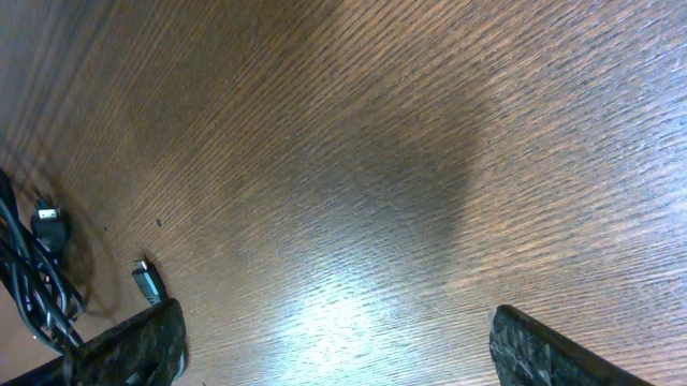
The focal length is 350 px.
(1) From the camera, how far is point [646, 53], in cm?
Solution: Looks like 8.6 cm.
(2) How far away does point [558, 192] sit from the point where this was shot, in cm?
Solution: Estimated at 10.7 cm.
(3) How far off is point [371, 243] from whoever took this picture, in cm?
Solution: Its depth is about 14.6 cm.
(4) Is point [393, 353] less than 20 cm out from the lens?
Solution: Yes
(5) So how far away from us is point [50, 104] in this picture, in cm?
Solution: I'd estimate 21.3 cm.
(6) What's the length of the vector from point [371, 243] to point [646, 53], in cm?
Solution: About 10.4 cm.
